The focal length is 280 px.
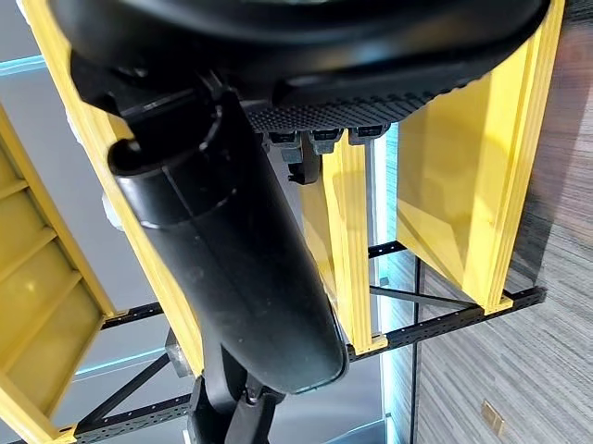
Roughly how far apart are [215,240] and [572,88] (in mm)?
849

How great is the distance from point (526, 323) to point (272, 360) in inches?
41.65

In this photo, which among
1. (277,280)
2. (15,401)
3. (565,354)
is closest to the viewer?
(277,280)

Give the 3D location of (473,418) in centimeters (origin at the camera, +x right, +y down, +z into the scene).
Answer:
(76.4, 80.4, 118.4)

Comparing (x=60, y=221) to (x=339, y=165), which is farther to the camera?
(x=60, y=221)

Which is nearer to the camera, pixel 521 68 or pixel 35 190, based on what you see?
pixel 521 68

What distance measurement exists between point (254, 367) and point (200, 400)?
0.291 metres

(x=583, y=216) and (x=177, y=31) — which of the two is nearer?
(x=177, y=31)

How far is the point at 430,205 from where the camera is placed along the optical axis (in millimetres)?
864

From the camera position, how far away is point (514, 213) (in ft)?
2.034

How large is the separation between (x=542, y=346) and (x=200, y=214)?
1.091 meters

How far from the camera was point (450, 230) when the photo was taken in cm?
79.8

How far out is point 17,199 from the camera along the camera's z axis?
27.99 inches

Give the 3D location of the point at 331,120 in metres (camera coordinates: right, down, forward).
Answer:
(0.010, -0.030, 0.075)

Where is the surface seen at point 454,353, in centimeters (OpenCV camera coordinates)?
(70.8, 54.8, 123.9)

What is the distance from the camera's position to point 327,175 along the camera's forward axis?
1.898 ft

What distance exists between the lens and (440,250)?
34.14 inches

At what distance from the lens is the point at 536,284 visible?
77.4cm

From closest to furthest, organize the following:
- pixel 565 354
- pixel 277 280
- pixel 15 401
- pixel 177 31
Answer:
pixel 177 31, pixel 277 280, pixel 15 401, pixel 565 354

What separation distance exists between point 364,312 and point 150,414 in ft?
1.755

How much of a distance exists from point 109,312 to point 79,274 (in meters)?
0.166

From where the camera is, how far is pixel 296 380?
0.080 m

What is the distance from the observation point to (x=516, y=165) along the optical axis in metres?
0.567
